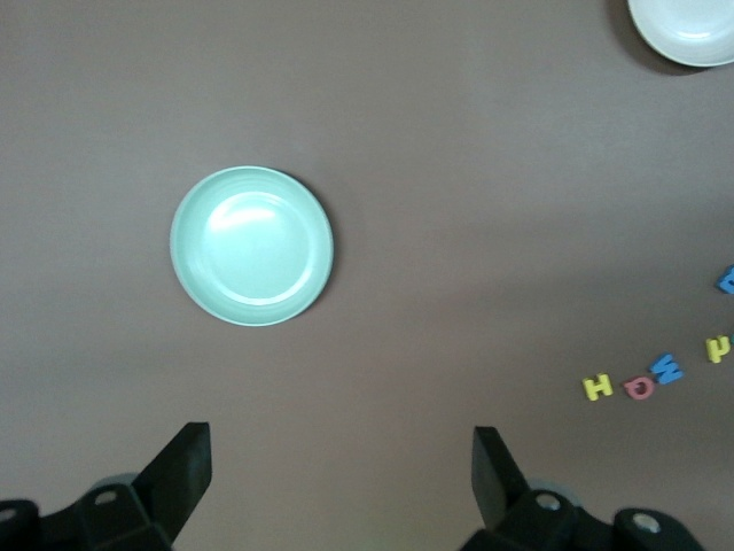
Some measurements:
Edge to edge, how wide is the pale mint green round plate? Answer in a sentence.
The real-world width of the pale mint green round plate is close to 202 mm.
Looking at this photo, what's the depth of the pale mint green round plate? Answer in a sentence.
The scene depth at the pale mint green round plate is 568 mm.
